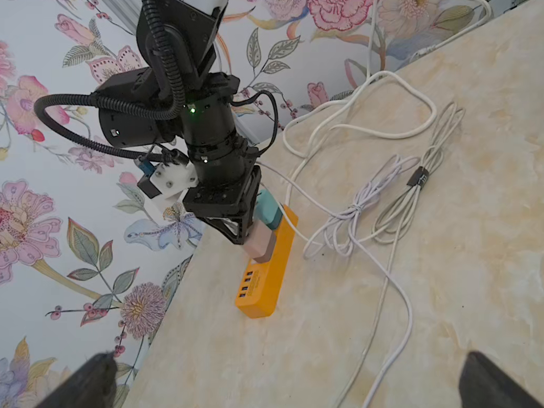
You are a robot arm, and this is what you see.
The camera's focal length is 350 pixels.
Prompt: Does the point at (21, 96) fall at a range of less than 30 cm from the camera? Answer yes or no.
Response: no

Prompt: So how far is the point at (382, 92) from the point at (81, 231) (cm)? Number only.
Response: 57.8

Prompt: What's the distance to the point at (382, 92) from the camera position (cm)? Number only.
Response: 62.0

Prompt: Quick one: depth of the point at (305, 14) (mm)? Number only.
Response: 692

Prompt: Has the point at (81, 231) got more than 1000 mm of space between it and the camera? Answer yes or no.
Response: no

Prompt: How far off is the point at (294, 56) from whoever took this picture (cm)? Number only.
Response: 76.7

